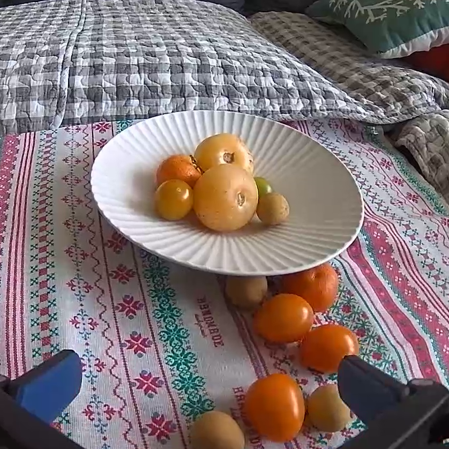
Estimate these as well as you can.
If you measured straight from the small yellow fruit near 217,435 to the white ribbed plate near 318,186 with a ruler, what would you get (centimetres)? No need to be exact.
Answer:
Approx. 23 cm.
If you measured straight from the green cushion near 404,12 to the round olive-brown tomato-like fruit near 226,191 with a ruler, what would you get (centimetres)? No need to be exact.
Answer:
Approx. 49 cm.
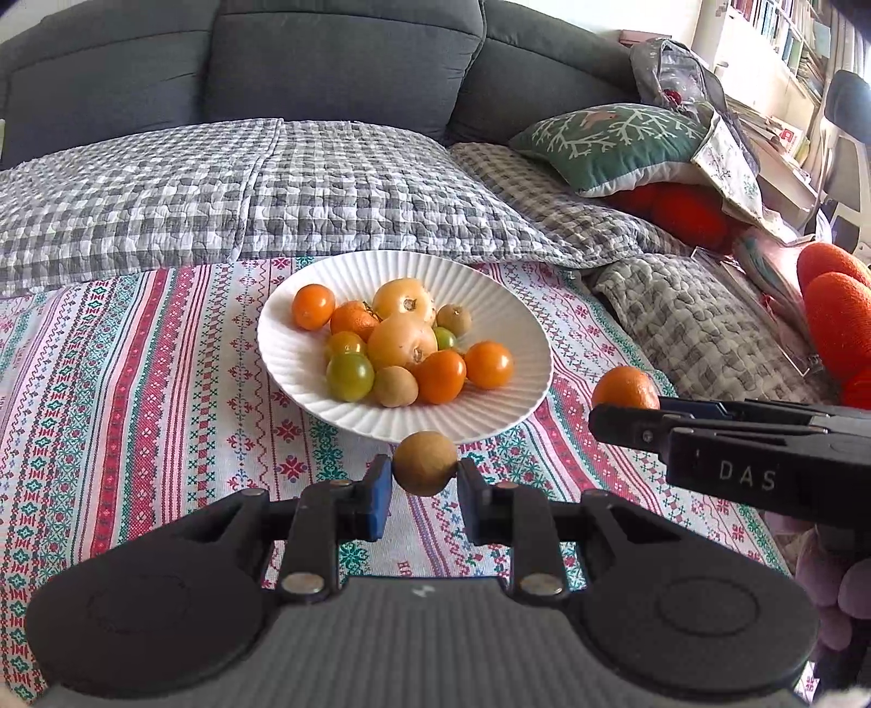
If you measured straight from the orange tomato near 488,362 to the green tomato near 349,372 with a ruler, what would you get (centimetres)? No need to be exact.
Answer:
Approx. 9 cm.
